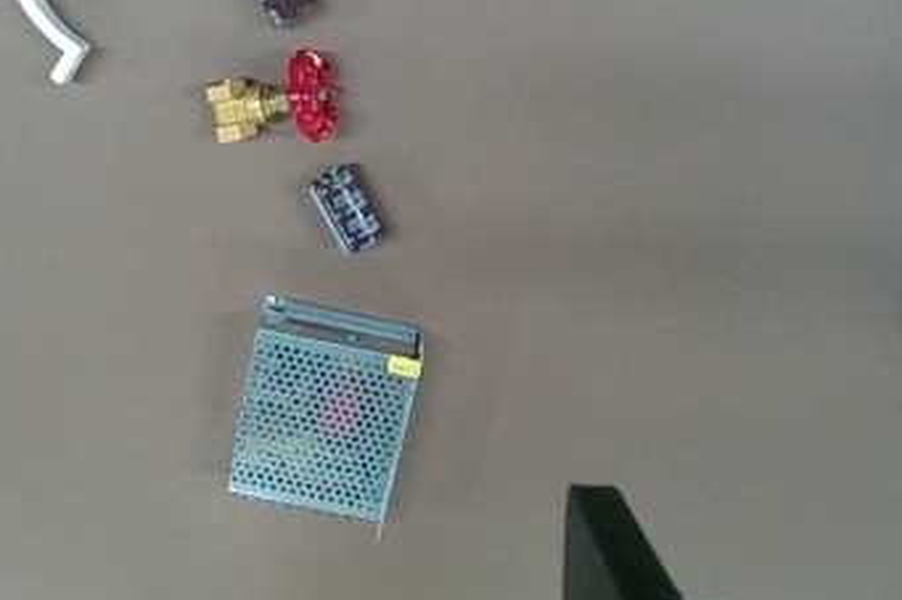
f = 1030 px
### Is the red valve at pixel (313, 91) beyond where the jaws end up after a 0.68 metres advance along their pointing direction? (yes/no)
no

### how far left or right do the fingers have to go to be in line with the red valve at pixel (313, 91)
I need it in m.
0.003 metres to the right or so.

